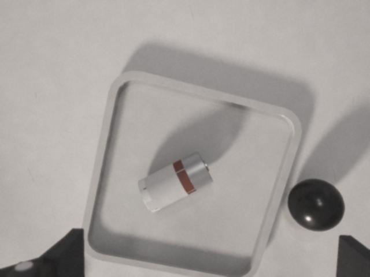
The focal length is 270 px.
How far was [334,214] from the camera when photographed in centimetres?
18.8

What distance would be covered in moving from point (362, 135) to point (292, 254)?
0.12 meters

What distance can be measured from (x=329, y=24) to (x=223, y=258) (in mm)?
206

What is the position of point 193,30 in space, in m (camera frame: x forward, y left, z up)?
(0.198, -0.006, 0.079)

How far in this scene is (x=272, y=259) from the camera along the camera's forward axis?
0.24 metres

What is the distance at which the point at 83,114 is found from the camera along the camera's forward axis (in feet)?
0.67

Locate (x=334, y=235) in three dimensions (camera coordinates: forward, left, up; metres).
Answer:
(0.236, -0.131, -0.086)

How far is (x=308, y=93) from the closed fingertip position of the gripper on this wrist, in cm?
15.8

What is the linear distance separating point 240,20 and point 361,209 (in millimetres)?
189

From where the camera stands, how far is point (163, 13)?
0.19 meters

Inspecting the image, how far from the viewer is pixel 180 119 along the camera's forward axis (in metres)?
0.21

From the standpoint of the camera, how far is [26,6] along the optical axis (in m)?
0.19

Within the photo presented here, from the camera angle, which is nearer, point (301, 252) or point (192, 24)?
point (192, 24)

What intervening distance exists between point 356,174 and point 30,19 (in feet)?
0.92

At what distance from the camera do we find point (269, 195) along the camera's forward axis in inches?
8.74

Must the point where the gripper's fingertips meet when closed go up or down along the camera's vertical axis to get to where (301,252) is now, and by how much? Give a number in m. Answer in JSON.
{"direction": "down", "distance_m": 0.052}

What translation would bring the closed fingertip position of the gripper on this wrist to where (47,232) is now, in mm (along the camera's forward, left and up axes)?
(106, 122, -27)

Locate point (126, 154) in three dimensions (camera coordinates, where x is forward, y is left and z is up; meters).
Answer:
(0.208, 0.045, -0.012)

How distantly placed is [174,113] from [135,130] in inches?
1.25

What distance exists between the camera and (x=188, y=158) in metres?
0.20

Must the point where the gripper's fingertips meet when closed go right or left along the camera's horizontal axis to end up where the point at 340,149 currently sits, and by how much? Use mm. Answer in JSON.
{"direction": "right", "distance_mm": 118}

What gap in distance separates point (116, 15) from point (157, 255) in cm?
19.1

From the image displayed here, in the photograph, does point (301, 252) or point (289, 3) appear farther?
point (301, 252)

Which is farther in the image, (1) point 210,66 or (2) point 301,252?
(2) point 301,252

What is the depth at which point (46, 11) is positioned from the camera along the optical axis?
0.620 feet
